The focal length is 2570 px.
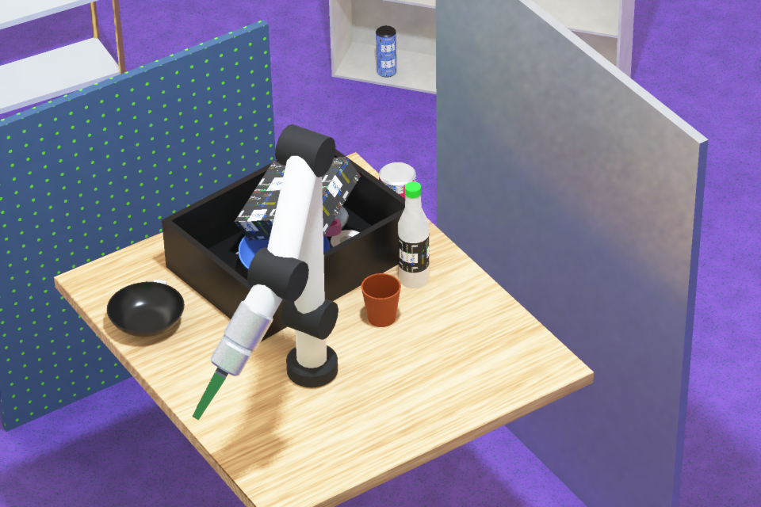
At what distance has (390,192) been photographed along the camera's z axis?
5.084 metres

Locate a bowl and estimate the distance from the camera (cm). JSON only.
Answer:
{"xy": [145, 308], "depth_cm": 500.6}

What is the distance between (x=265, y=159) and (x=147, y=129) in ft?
1.150

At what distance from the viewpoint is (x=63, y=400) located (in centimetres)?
581.7

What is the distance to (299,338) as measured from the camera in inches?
188.42

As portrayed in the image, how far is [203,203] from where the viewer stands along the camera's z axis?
5.068 metres

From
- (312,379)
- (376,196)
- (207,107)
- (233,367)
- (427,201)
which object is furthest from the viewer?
(427,201)

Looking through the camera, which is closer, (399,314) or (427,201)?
(399,314)

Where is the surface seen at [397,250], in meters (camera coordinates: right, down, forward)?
(0.034, -0.005, 5.077)

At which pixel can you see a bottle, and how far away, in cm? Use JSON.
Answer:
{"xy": [413, 240], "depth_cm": 496.6}

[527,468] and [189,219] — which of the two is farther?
[527,468]

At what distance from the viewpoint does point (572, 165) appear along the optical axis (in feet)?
16.606

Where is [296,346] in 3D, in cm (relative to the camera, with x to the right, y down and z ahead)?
(-16.0, 17.6, 487.0)

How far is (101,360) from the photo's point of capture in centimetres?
581.7

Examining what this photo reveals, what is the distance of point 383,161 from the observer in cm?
650.5

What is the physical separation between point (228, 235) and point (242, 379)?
1.374 feet

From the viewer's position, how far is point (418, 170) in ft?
21.234

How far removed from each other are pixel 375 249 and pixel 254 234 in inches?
9.51

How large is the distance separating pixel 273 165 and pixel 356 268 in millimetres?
288
